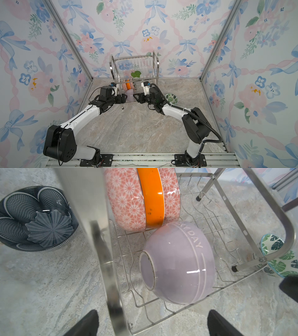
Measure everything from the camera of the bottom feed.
Input: As seen by the hand camera, should the hand move up or down to line up on the lavender bowl at <178, 262>?
[A] up
[B] down
Output: [A] up
Input: What lateral offset do the fingertips have to make up to be aligned with the lavender bowl at <178, 262>?
[A] right by 3 cm
[B] left by 3 cm
Output: [A] right by 3 cm
Input: Lateral shift needed to align the end effector with the blue bowl at <32, 218>?
[A] left by 22 cm
[B] right by 22 cm
Output: [A] left by 22 cm
Input: If we only count the gripper's forward direction, how far is the blue bowl at <32, 218> from the fingertips?
[A] 16 cm
[B] 24 cm
Output: [A] 16 cm
Input: Camera frame question: should the TCP go up or down to point at the blue bowl at <32, 218>?
[A] up
[B] down
Output: [A] up
